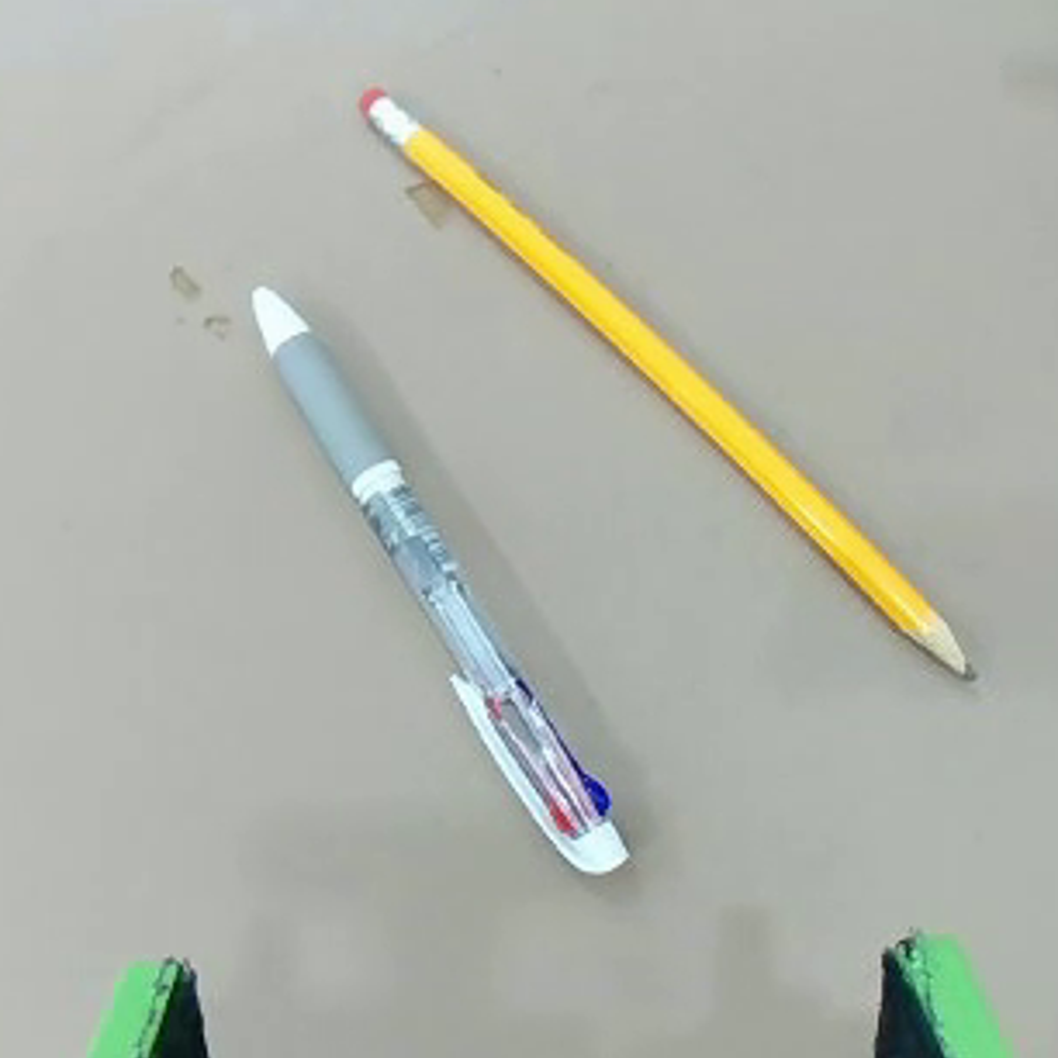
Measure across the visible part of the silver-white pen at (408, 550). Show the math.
Physical size ≈ 14.1 cm
Edges: (253, 304), (611, 872)
Apparent size = √((611 − 253)² + (872 − 304)²) = 671 px
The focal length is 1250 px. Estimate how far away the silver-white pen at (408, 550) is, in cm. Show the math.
Depth = focal length × physical size ÷ apparent size = 1250 × 14.1 ÷ 671 = 26.3 cm
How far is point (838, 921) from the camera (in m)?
0.233
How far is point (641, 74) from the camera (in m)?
0.260
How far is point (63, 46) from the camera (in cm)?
28.4
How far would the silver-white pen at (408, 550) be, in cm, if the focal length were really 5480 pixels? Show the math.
Depth = focal length × physical size ÷ apparent size = 5480 × 14.1 ÷ 671 = 115.2 cm
